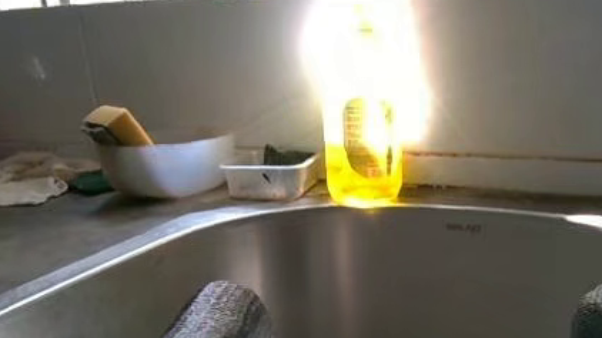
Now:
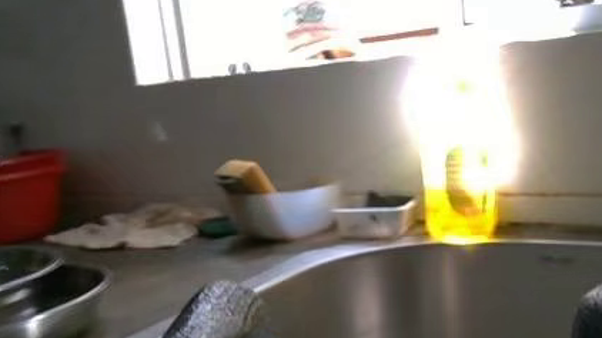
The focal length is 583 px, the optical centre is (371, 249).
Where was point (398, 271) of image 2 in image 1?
[292, 237]
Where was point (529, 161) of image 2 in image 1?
[440, 118]
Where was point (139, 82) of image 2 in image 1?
out of view
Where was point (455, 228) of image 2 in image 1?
[357, 190]
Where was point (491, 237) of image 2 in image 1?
[396, 200]
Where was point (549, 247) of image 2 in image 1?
[457, 213]
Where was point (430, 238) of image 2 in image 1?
[329, 201]
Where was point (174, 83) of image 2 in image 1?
[45, 9]
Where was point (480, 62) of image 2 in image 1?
[388, 1]
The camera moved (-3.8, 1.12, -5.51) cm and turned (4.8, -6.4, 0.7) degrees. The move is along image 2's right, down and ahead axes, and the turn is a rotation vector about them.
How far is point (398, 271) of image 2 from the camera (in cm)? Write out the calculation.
Same point in image 1: (292, 237)
Lens distortion: small
With the camera's turn undone = (292, 237) rotated by (-4.8, 6.4, -0.7) degrees = (358, 286)
Parallax in x = 358 - 398 = -40 px
Pixels from centre = 358 - 371 = -13 px
Depth = (focal length * move right - pixels from centre * move ahead) / parallax = (583 * (-3.8) - (-13) * (-5.51)) / (-40) = (-2215.4 - 71.63) / (-40) = -2287.03 / (-40) = 57.2 cm
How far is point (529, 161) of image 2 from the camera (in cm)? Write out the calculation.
Same point in image 1: (440, 118)
Lens distortion: small
With the camera's turn undone = (440, 118) rotated by (-4.8, 6.4, -0.7) degrees = (504, 165)
Parallax in x = 504 - 529 = -25 px
Pixels from centre = 504 - 371 = 133 px
Depth = (focal length * move right - pixels from centre * move ahead) / parallax = (583 * (-3.8) - 133 * (-5.51)) / (-25) = (-2215.4 - (-732.83)) / (-25) = -1482.57 / (-25) = 59.3 cm
